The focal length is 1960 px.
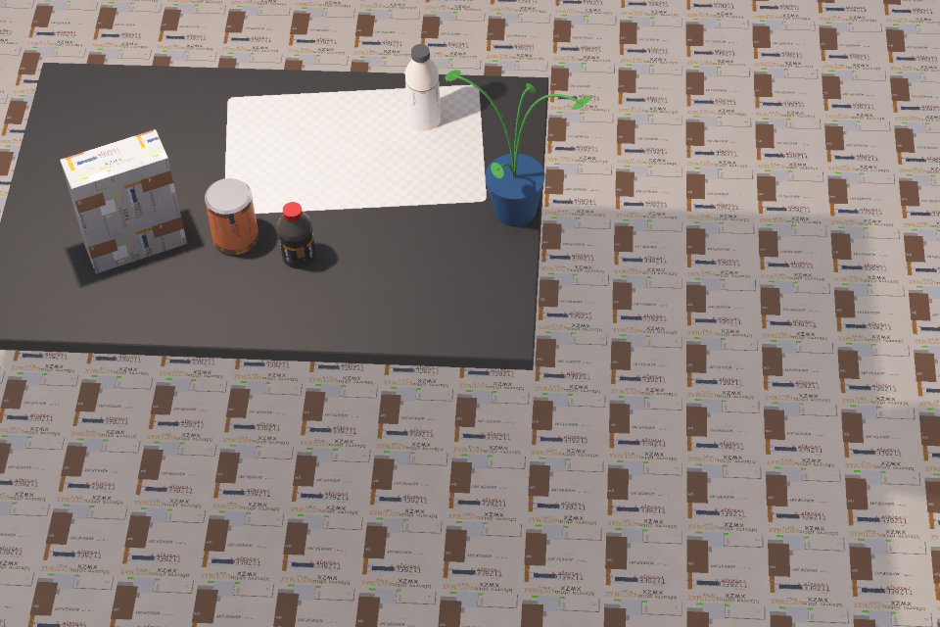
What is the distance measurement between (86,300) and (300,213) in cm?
37.1

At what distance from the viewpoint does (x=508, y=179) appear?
3113 millimetres

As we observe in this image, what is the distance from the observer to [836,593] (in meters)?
3.676

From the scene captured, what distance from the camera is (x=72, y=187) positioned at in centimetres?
296.2

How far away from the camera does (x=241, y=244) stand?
3123 mm

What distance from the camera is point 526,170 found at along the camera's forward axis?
3123 mm

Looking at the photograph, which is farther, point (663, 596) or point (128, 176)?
point (663, 596)

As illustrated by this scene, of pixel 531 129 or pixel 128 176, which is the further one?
pixel 531 129

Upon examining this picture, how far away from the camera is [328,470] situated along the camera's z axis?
3866 mm

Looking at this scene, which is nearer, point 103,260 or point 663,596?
point 103,260

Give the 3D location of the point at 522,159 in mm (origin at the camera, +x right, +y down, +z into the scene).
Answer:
(84, -247, 3138)

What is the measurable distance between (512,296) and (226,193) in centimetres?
47.7

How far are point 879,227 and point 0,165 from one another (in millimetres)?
1936

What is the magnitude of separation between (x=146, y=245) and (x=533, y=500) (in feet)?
3.448

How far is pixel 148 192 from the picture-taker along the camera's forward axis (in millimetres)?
3034

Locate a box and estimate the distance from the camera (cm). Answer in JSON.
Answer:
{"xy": [124, 201], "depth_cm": 302.8}

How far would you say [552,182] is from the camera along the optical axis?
4298 mm

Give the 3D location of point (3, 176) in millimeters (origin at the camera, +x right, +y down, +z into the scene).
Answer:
(-1034, -303, 4348)
